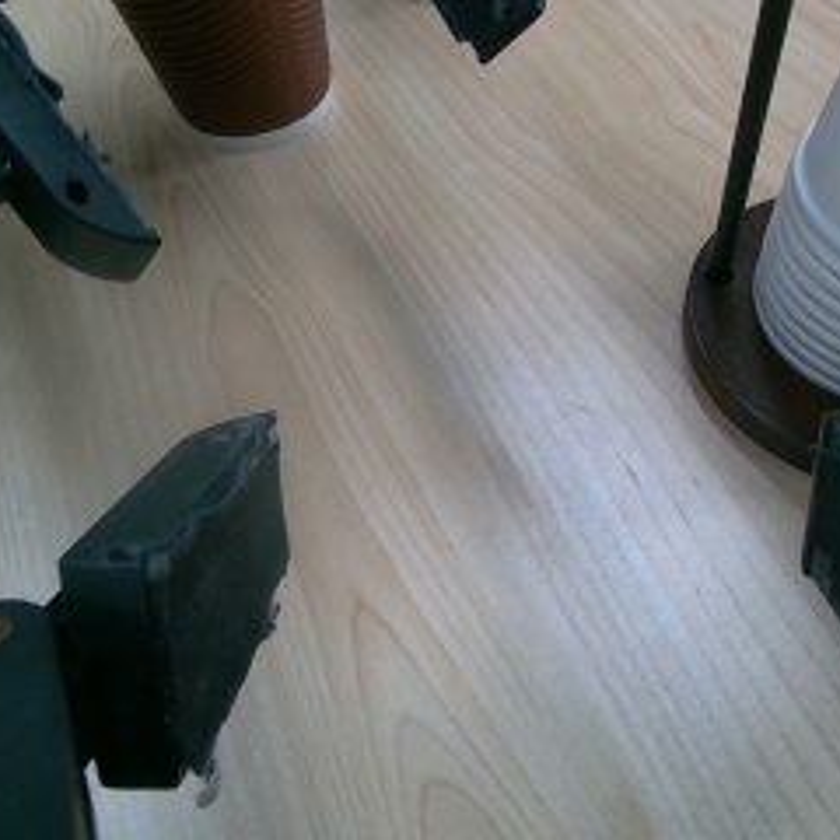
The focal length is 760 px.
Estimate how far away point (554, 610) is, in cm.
18.9
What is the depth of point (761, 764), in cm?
16.6
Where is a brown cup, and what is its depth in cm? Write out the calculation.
Position in the image: (236, 50)
Opposite edges: (155, 73), (327, 73)
Span in the image = 327 - 155 = 172 px
True span ~ 6.2 cm
Distance from the camera = focal length * true span / span in the image = 760 * 6.2 / 172 = 27.4 cm
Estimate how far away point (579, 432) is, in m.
0.22
